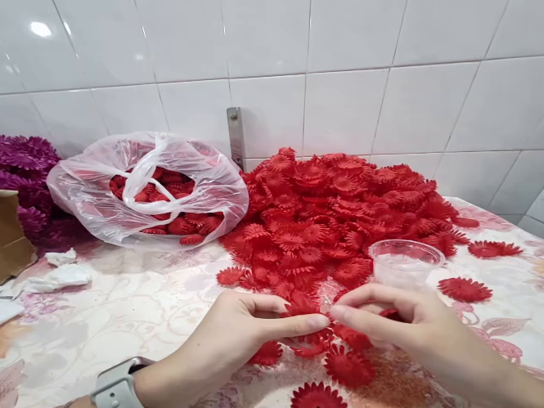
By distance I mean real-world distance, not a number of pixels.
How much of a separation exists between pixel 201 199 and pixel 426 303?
0.30 meters

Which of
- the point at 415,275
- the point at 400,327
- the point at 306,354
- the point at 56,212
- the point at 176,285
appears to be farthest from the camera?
the point at 56,212

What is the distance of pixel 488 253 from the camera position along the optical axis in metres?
0.38

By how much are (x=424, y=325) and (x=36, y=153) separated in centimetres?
74.3

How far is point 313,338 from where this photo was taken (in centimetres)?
17.9

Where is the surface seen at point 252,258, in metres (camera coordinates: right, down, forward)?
(-0.028, 0.102, 0.350)

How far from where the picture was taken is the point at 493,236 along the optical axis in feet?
1.42

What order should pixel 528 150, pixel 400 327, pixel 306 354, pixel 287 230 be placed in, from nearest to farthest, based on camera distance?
pixel 400 327, pixel 306 354, pixel 287 230, pixel 528 150

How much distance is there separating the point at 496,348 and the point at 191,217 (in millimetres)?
420

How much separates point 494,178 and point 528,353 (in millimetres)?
579

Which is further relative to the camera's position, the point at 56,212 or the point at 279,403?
the point at 56,212

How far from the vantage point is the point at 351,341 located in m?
0.22

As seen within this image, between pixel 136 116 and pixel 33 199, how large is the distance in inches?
12.37

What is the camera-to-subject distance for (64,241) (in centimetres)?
42.5

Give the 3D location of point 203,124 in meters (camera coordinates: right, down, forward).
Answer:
(-0.151, -0.224, 0.587)

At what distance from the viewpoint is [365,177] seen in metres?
0.43

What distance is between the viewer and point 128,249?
406 mm

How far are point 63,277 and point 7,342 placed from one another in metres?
0.10

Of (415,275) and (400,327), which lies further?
(415,275)

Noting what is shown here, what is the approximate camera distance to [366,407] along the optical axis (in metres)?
0.17

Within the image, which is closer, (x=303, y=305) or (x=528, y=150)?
(x=303, y=305)

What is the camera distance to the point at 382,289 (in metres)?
0.20

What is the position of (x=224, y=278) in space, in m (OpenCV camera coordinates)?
(-0.063, 0.130, 0.322)
